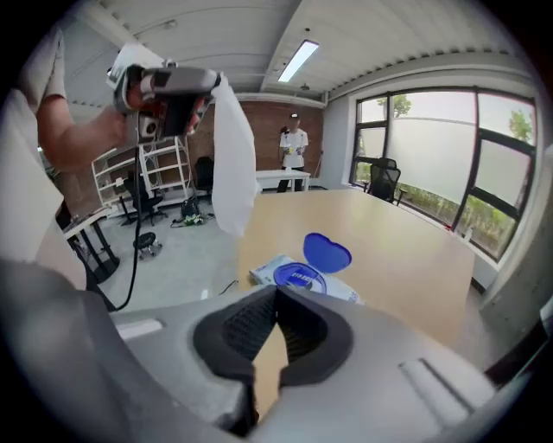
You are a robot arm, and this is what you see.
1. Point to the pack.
<294, 278>
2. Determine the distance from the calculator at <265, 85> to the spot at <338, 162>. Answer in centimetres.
not found
